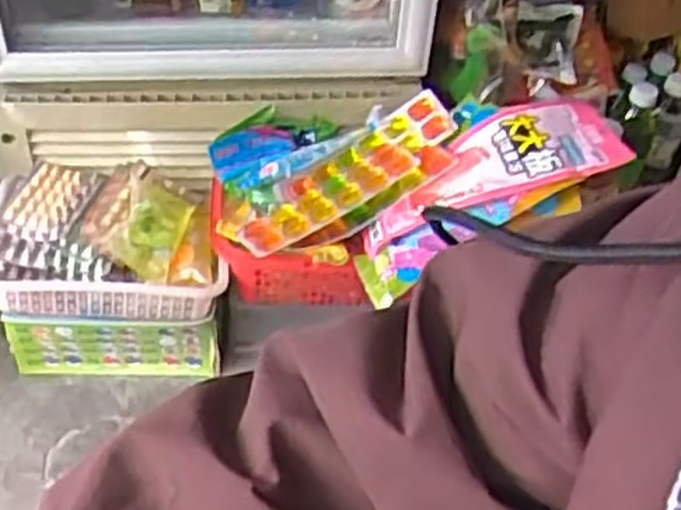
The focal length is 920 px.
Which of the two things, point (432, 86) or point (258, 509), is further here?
point (432, 86)

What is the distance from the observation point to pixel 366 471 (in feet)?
1.172

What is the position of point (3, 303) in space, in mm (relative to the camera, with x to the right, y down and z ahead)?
(-361, 52, 957)

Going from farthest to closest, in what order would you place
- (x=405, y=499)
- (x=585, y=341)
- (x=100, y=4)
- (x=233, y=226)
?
(x=100, y=4)
(x=233, y=226)
(x=405, y=499)
(x=585, y=341)

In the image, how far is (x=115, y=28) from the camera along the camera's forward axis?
99.7 cm

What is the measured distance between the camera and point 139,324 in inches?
39.52

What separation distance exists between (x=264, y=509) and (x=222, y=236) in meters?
0.622

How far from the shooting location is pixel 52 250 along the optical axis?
0.987 m

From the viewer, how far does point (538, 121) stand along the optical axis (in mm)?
982

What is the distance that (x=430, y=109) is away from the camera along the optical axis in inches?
40.26

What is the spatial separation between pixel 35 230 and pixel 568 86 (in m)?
0.649

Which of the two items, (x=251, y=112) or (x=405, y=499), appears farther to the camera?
(x=251, y=112)

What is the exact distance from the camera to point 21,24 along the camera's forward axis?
3.246ft

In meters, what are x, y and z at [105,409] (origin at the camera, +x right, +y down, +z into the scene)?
(-0.268, 0.176, 1.036)

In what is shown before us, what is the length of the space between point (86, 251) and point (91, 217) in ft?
0.133

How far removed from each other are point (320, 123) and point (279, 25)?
0.150m

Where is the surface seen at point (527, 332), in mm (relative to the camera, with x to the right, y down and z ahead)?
(65, 27, 337)

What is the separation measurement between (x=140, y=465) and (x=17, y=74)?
2.399ft

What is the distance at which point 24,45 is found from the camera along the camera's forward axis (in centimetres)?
97.2

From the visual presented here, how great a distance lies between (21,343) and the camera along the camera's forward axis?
1024 millimetres

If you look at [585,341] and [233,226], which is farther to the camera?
[233,226]

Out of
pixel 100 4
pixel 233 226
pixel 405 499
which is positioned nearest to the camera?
pixel 405 499

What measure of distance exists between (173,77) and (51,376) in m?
0.382
